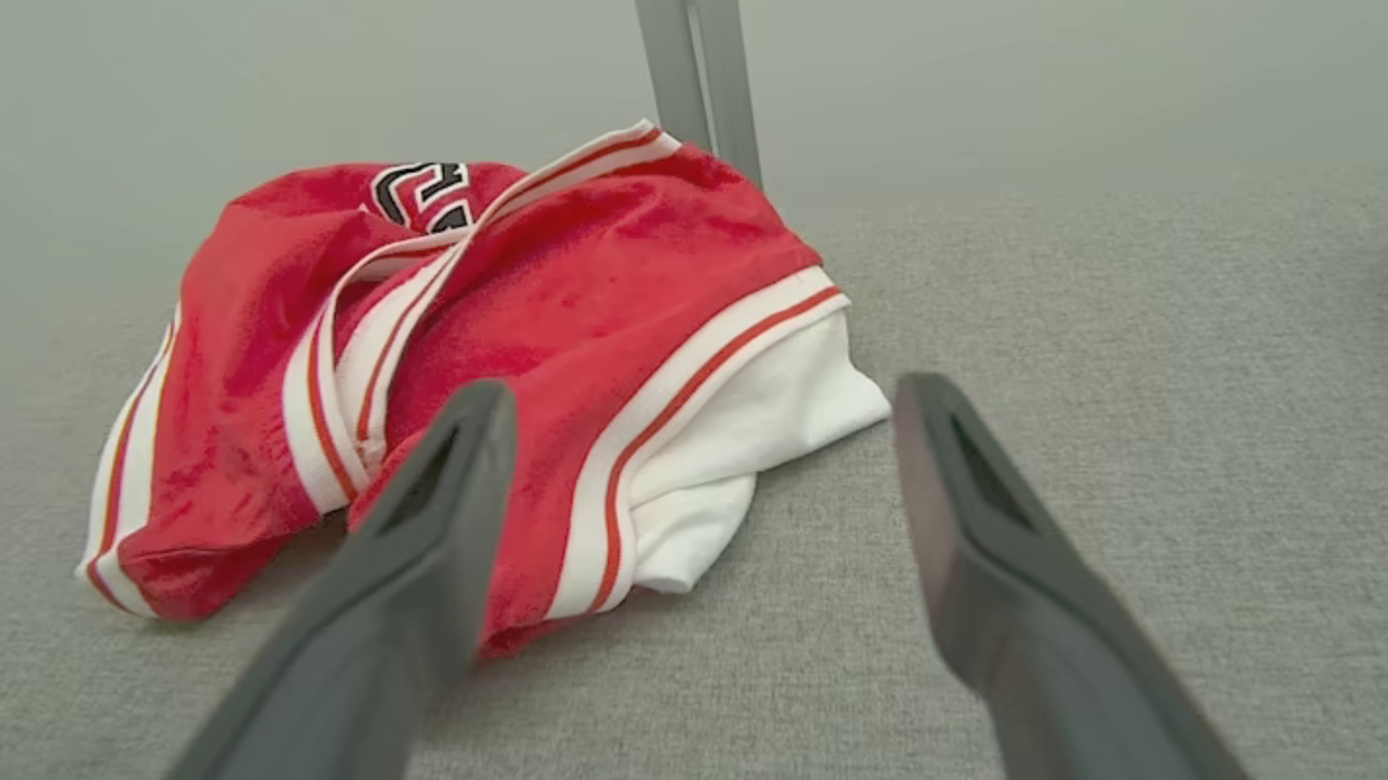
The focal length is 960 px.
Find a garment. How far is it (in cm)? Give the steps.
Pixel: (517, 315)
Edges: (101, 452), (849, 350)
Size in pixels = sqrt((849 - 101)^2 + (452 - 350)^2) = 755 px
Actual size: about 23.4 cm
Distance = focal length * actual size / size in pixels = 960 * 23.4 / 755 = 29.8 cm
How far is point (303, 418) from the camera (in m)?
0.275
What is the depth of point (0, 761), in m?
0.258
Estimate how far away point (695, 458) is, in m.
0.271
